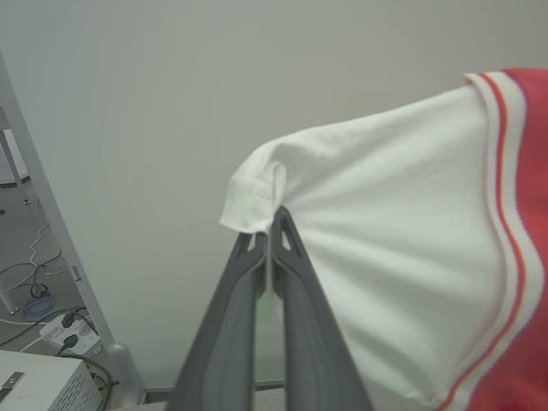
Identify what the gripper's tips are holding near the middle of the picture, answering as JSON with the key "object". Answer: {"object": "cloth"}
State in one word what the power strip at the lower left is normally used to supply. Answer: Electricity
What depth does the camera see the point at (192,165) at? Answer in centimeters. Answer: 41.3
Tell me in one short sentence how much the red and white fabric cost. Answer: I can't tell the fabric's price from this photo.
